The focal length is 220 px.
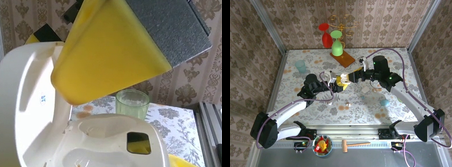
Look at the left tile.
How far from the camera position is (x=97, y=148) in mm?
72

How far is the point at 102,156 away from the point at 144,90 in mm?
697

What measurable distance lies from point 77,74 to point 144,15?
30 millimetres

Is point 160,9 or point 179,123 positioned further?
point 179,123

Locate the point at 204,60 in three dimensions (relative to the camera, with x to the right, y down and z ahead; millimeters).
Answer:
(280, -69, 672)

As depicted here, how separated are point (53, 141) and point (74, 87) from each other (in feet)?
0.07

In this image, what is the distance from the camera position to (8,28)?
77.0 centimetres

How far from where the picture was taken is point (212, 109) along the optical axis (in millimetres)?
699

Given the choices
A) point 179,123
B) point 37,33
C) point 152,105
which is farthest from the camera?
point 152,105

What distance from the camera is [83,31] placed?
7.3cm

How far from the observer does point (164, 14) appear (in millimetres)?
81

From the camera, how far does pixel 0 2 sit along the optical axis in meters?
0.74

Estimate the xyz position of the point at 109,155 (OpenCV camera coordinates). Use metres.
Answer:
(-0.001, 0.022, 0.068)

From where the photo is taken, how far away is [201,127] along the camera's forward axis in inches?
24.74

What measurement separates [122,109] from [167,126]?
0.15 meters

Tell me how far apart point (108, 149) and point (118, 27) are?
0.128ft

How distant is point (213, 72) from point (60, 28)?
498 mm

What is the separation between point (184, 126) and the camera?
60.3cm

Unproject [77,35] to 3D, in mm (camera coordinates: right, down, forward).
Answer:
(-11, -16, 76)

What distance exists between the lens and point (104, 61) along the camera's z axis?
76mm

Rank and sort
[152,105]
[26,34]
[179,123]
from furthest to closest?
[26,34], [152,105], [179,123]

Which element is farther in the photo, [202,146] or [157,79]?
[157,79]

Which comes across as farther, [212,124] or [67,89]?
[212,124]
